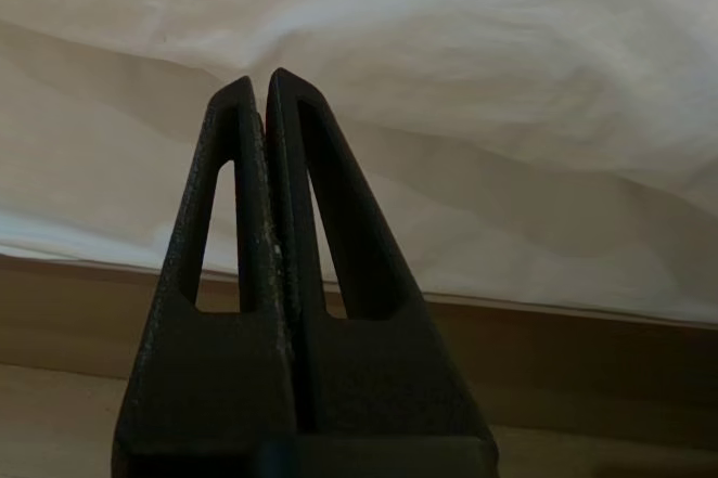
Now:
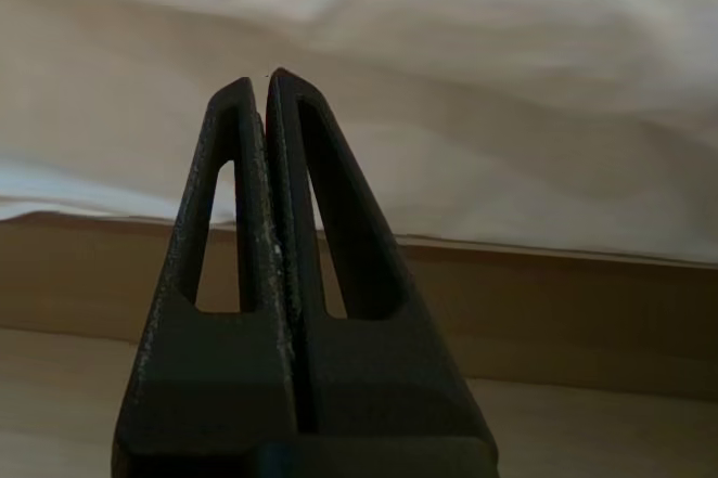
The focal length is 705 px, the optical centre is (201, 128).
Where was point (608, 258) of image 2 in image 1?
[587, 316]
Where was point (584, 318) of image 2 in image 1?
[565, 370]
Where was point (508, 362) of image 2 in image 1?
[487, 410]
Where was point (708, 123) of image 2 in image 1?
[691, 184]
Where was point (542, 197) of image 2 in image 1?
[515, 251]
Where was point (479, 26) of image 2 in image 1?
[436, 76]
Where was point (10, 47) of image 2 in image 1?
out of view
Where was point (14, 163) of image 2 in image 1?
out of view
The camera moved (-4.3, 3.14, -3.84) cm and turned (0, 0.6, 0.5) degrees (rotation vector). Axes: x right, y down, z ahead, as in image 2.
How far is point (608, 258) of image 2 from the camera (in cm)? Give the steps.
In image 1: (587, 316)
Lens distortion: small
With the camera's turn undone = (587, 316) rotated by (0, -0.6, -0.5) degrees = (579, 312)
Disparity in y = 312 - 258 = 54 px
Pixels from centre = 312 - 128 = 184 px
Depth = (focal length * move down - pixels from centre * move ahead) / disparity = (705 * 3.14 - 184 * (-3.84)) / 54 = (2213.7 - (-706.56)) / 54 = 2920.26 / 54 = 54.1 cm
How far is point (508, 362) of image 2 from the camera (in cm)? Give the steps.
In image 1: (487, 410)
Lens distortion: small
With the camera's turn undone = (487, 410) rotated by (0, -0.6, -0.5) degrees = (481, 406)
Disparity in y = 406 - 362 = 44 px
Pixels from centre = 406 - 128 = 278 px
Depth = (focal length * move down - pixels from centre * move ahead) / disparity = (705 * 3.14 - 278 * (-3.84)) / 44 = (2213.7 - (-1067.52)) / 44 = 3281.22 / 44 = 74.6 cm
